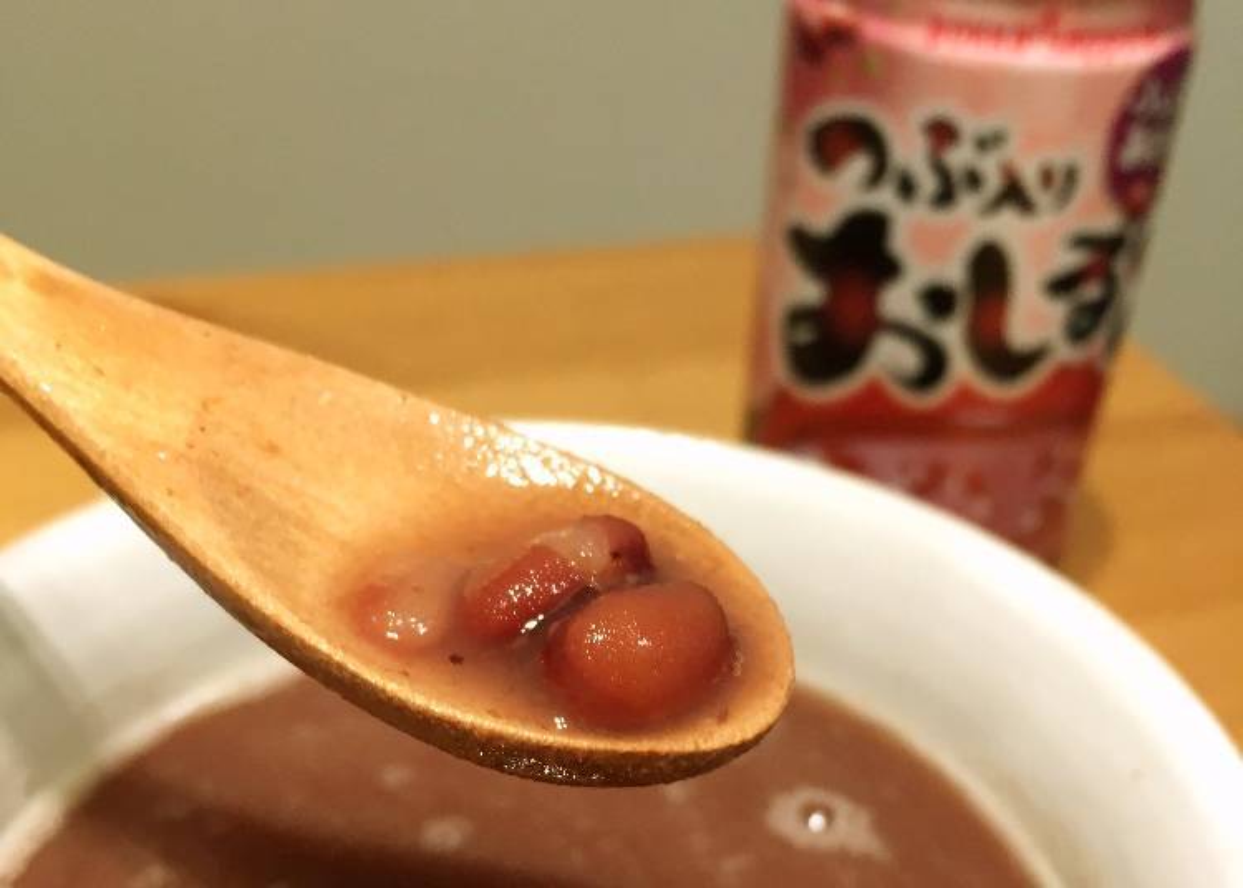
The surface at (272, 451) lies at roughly 14 cm from the camera.
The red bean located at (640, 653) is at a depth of 12 cm.
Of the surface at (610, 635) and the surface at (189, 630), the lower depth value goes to the surface at (610, 635).
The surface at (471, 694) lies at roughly 13 cm from the camera.
